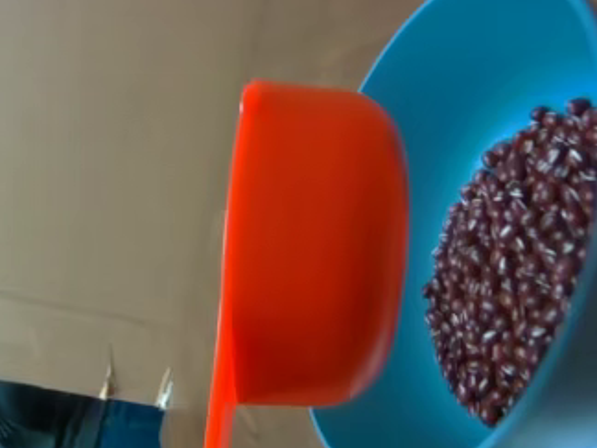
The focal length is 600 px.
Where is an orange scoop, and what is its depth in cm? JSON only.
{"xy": [316, 225], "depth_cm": 9.7}
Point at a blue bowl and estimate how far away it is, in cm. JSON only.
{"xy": [509, 47], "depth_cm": 20.9}
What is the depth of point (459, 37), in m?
0.21
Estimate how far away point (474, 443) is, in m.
0.22
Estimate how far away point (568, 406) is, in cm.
14.0
